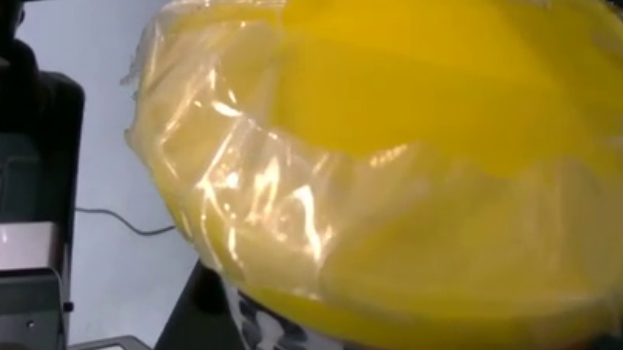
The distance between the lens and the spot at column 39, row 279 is 46.1 centimetres.
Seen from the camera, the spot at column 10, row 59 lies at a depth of 48.6 centimetres.
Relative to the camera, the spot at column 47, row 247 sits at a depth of 47.6 centimetres.
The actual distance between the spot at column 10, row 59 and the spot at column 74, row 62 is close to 125.0 centimetres.
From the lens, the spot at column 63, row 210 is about 50.8 centimetres away.
